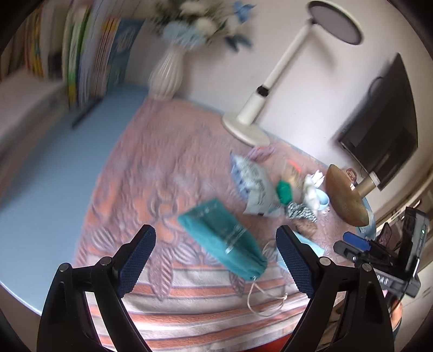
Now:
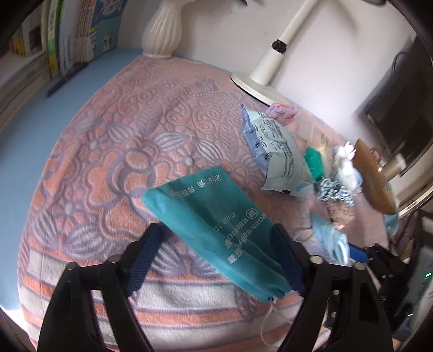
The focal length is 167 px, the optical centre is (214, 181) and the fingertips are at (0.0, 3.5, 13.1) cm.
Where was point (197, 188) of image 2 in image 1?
[205, 212]
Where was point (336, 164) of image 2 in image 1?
[304, 190]
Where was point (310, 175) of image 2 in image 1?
[279, 202]
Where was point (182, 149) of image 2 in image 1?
[192, 186]
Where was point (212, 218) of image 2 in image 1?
[215, 230]
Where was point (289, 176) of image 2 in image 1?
[262, 204]
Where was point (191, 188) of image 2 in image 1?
[201, 212]
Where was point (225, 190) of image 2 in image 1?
[221, 213]
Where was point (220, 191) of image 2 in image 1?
[217, 214]
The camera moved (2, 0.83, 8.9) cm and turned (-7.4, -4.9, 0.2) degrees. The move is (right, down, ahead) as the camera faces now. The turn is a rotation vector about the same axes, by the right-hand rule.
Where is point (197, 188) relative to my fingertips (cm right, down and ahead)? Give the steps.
In image 1: (205, 212)
Lens distortion: small
Corrected for the turn = (205, 212) rotated by (7.4, 4.9, -0.2) degrees = (219, 190)
Parallax in x = 219 - 197 = 22 px
Pixels from centre = 219 - 214 = 5 px
Depth = (focal length * move right - pixels from centre * move ahead) / parallax = (167 * 2 - 5 * 8.9) / 22 = (334 - 44.5) / 22 = 289.5 / 22 = 13.2 cm
Right of the camera = (x - centre x) * depth / focal length = (197 - 214) * 13.2 / 167 = -1.3 cm
Down from the camera = (y - centre y) * depth / focal length = (188 - 181) * 13.2 / 167 = 0.6 cm
Offset = (right, down, depth) - fingertips = (-1.3, 0.6, 13.2) - (0.0, 3.5, 13.1) = (-1.3, -2.9, 0.1) cm
If I closed now, would that point be between the fingertips? no
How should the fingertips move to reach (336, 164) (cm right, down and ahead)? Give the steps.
In image 1: (304, 190)
Lens distortion: too large to triangulate
Estimated depth ≈ 23.3 cm
Right of the camera ≈ 21.3 cm
Down from the camera ≈ -2.9 cm
Offset = (right, down, depth) - fingertips = (21.3, -2.9, 23.3) - (0.0, 3.5, 13.1) = (21.3, -6.4, 10.2) cm
If I closed now, would that point be between the fingertips? no
